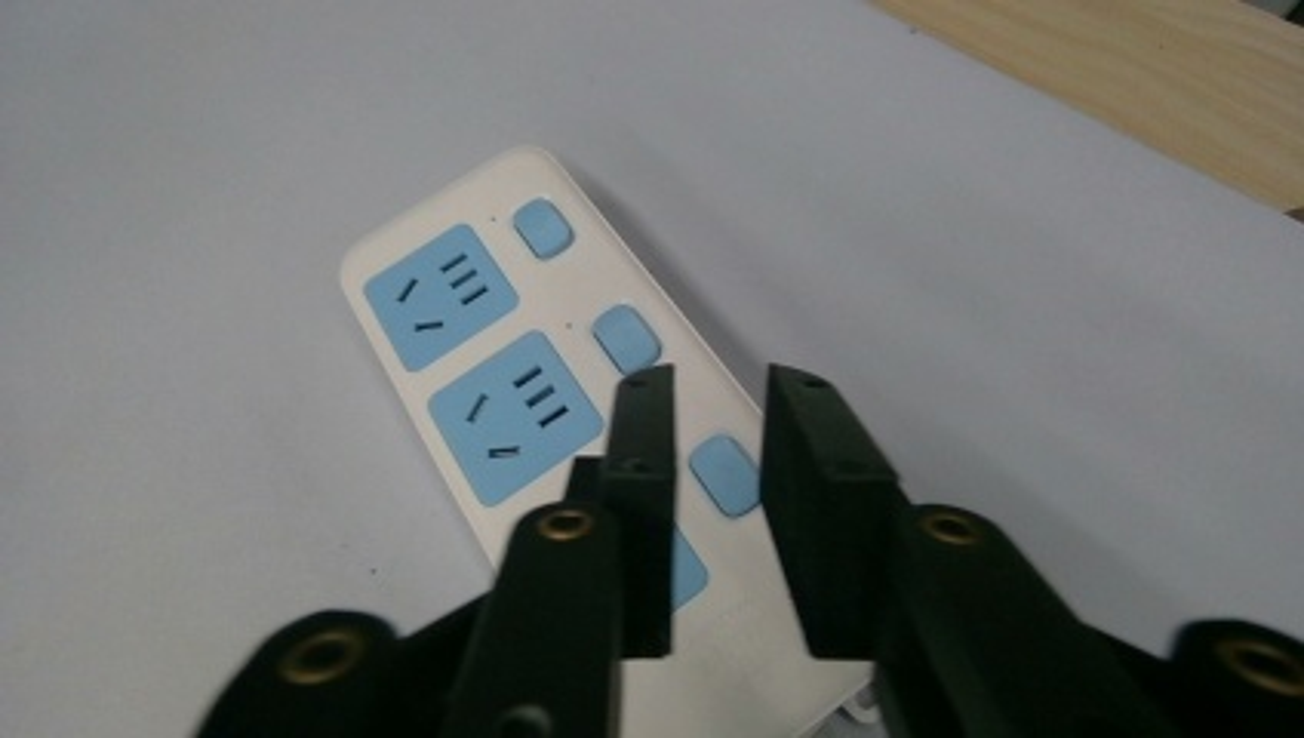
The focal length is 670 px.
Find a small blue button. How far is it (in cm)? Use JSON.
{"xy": [721, 465], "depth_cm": 15.0}
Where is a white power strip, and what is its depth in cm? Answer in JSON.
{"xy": [515, 309], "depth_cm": 17.3}
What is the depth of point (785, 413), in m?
0.090
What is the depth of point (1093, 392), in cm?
17.2
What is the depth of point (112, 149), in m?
0.261
